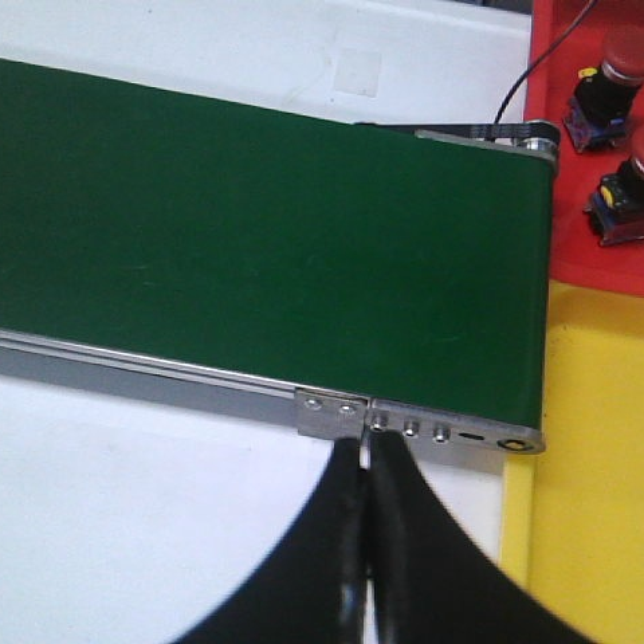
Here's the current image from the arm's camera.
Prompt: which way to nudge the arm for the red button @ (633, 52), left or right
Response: right

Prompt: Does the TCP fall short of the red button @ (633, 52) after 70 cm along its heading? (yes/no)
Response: no

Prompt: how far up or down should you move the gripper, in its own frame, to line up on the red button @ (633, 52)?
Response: up 7.3 cm

